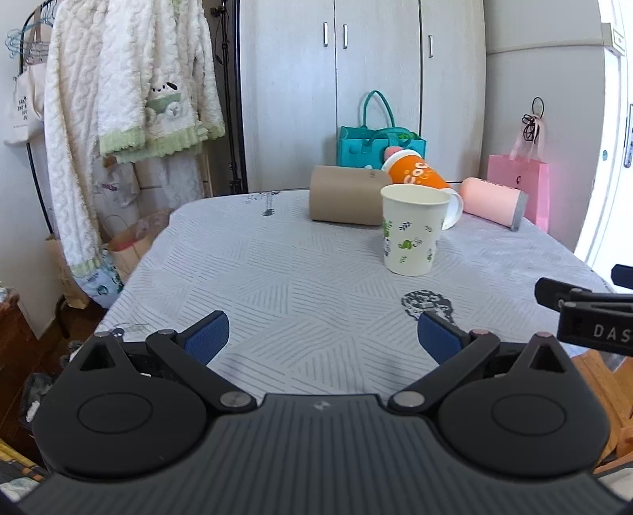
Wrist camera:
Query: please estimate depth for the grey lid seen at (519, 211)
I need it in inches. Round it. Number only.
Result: 14
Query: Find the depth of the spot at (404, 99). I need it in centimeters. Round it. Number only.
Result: 102
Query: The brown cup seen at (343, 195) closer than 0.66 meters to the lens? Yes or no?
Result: yes
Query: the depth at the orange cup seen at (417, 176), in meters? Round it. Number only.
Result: 0.40
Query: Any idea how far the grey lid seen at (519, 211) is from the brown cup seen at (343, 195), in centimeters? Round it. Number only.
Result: 27
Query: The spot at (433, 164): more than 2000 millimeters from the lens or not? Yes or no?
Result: no
